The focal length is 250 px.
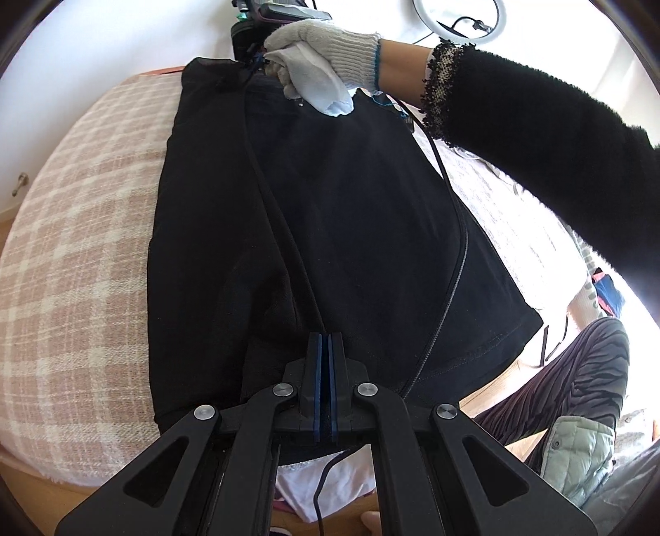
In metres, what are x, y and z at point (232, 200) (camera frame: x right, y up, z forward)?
(-0.061, 0.049, 0.156)

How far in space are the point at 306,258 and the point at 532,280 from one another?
11.50 inches

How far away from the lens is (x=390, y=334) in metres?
0.14

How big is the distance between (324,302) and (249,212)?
2.94 inches

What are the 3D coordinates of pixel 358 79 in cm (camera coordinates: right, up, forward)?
(3.0, 17.8, 18.2)

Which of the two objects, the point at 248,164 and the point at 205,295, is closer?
the point at 205,295

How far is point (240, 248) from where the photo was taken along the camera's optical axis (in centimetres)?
13.9

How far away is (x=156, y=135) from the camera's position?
0.18 m

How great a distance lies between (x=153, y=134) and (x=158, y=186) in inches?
3.73

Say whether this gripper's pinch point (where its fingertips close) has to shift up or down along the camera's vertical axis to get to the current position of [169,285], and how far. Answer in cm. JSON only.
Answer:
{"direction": "up", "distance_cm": 2.8}

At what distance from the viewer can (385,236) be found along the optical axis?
181mm

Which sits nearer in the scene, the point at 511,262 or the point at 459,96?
the point at 459,96

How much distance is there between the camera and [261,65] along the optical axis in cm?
27.9

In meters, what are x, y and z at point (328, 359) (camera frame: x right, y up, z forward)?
(0.001, -0.035, 0.101)

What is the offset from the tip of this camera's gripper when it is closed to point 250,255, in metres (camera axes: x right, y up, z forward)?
(-0.042, 0.045, 0.008)

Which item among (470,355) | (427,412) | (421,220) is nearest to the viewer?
(427,412)

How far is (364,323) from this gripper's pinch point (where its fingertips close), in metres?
0.02

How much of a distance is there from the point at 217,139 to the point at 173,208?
0.09m

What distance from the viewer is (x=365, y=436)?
2.57 inches

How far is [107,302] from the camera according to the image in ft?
0.34

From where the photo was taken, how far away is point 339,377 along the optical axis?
83 millimetres

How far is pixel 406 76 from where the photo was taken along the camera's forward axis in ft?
0.51

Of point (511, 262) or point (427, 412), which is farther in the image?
point (511, 262)

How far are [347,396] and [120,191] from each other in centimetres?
20.5

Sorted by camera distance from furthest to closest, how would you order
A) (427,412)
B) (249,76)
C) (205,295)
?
1. (249,76)
2. (205,295)
3. (427,412)

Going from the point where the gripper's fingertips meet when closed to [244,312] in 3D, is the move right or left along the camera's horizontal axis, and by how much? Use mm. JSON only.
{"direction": "left", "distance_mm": 39}

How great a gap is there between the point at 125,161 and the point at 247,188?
0.425 ft
